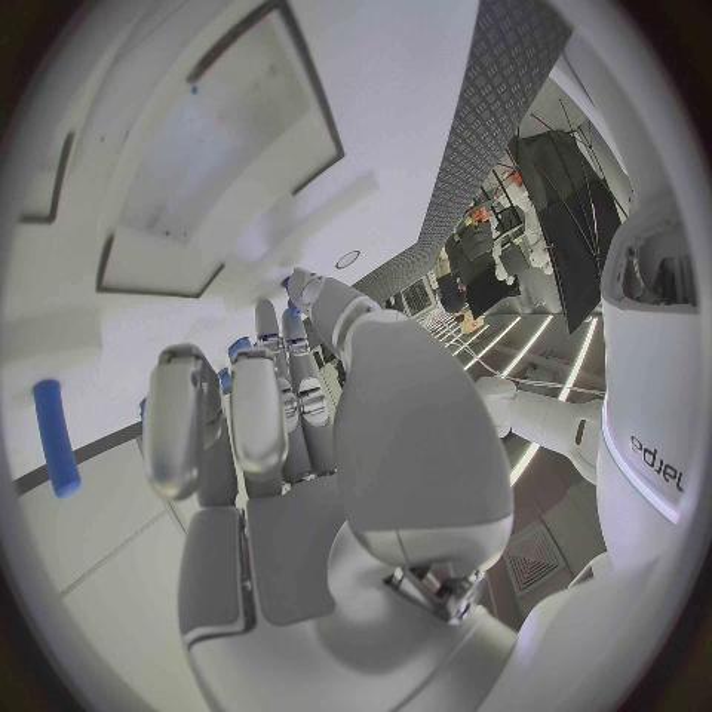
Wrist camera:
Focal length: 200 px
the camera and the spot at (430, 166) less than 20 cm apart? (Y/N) Y
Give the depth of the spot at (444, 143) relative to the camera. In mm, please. 82 mm
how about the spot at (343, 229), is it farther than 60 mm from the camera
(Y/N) Y
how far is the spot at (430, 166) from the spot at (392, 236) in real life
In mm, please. 75 mm
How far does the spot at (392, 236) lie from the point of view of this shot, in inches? 7 in
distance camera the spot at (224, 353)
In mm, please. 179 mm
